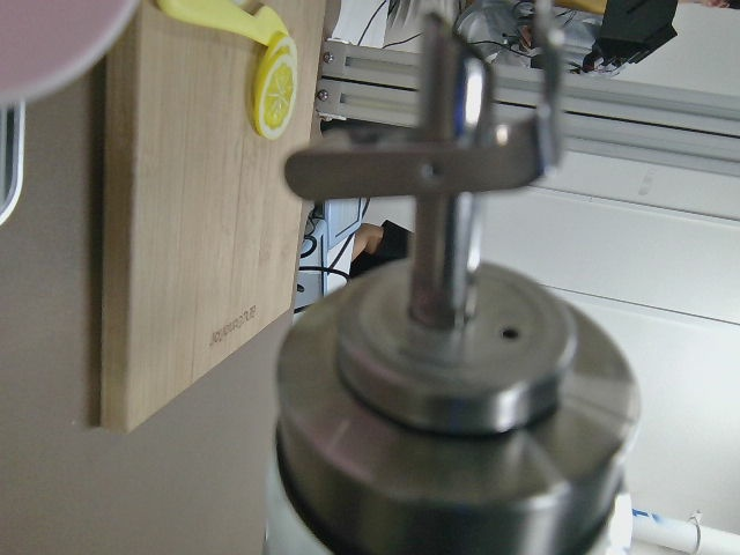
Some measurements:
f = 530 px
Find the distance between the spot at (449, 446) and the camera.
A) 370 millimetres B) 117 millimetres C) 172 millimetres D) 252 millimetres
B) 117 millimetres
Find out if the small pale pink plastic cup at (52, 35) is farther than 30 millimetres from the camera
A) No B) Yes
B) Yes
Please identify which of the spot at (118, 302) and the spot at (565, 519) is nearest the camera.
A) the spot at (118, 302) B) the spot at (565, 519)
B) the spot at (565, 519)
What is the depth value of the spot at (354, 296)?
A) 268 millimetres B) 150 millimetres
B) 150 millimetres
If I'm looking through this camera, how far away is the spot at (419, 402)?
A) 28 millimetres B) 58 millimetres C) 117 millimetres
C) 117 millimetres
Quick check: how far is the spot at (118, 302) from the small pale pink plastic cup at (52, 35)?
A) 65 millimetres B) 222 millimetres C) 120 millimetres
B) 222 millimetres
Distance from camera: which is greater, the spot at (530, 493) or the spot at (94, 160)?
A) the spot at (530, 493) B) the spot at (94, 160)
B) the spot at (94, 160)
